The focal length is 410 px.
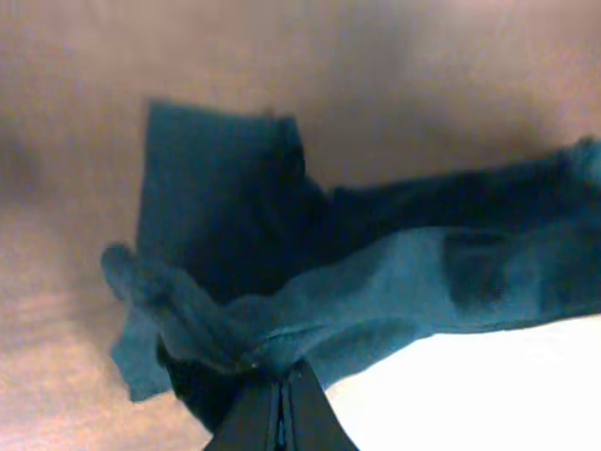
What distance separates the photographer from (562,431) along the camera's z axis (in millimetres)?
411

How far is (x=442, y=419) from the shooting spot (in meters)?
0.37

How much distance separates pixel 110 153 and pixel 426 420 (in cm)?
34.9

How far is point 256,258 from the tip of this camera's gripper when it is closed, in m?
0.24

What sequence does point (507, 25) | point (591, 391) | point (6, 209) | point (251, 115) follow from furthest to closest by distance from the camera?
point (507, 25) → point (591, 391) → point (251, 115) → point (6, 209)

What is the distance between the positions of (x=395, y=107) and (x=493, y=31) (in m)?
0.17

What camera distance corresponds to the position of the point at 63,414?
0.894 feet

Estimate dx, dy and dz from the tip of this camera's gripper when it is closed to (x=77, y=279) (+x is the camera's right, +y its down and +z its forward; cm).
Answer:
(-15.8, 0.6, 19.2)

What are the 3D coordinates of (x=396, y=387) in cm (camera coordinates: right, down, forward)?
(8.4, 14.2, 35.8)

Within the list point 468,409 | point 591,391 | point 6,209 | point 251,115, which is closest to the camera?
point 6,209

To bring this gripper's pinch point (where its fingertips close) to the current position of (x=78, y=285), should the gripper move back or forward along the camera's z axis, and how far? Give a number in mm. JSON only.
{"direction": "forward", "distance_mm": 192}

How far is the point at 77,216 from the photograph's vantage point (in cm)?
29.3

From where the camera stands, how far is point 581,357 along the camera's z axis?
0.43 metres

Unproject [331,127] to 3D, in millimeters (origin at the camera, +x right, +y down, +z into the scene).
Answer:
(28, -90, 374)

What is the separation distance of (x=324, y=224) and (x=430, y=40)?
9.17 inches

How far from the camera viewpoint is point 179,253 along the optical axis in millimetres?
314

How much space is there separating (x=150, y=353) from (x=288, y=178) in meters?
0.18

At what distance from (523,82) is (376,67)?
186 mm

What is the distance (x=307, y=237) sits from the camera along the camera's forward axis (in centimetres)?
34.8

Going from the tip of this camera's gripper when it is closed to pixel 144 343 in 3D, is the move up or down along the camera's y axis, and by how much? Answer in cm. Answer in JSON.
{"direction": "down", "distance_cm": 5.2}

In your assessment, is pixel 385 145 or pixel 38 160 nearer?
pixel 38 160

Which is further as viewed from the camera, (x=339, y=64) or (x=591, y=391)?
(x=591, y=391)

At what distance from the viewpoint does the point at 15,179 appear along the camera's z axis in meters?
0.28

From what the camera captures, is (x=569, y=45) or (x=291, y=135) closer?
(x=291, y=135)

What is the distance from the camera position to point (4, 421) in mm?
261

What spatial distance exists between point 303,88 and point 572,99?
334mm

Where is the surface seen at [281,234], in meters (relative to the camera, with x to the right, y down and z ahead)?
(-0.017, 0.008, 0.342)
